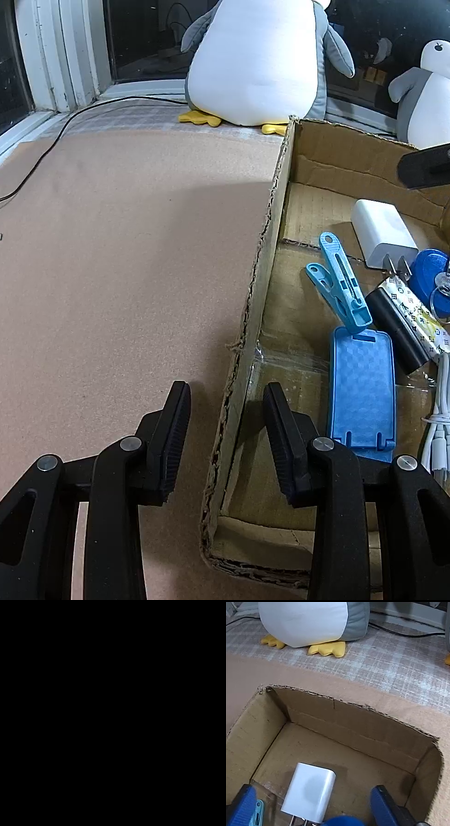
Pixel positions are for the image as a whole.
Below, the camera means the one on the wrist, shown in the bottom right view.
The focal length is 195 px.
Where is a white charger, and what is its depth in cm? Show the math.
Position in the image: (310, 792)
Opposite edges: (300, 818), (317, 766)
Apparent size = sqrt((317 - 300)**2 + (818 - 766)**2) = 55 px
True size ~ 4.6 cm
Depth = focal length * true size / apparent size = 195 * 4.6 / 55 = 16.3 cm
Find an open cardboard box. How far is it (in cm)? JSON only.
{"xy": [243, 738], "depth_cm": 17.8}
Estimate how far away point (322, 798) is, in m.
0.15
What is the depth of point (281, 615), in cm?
22.8
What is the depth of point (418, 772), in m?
0.15
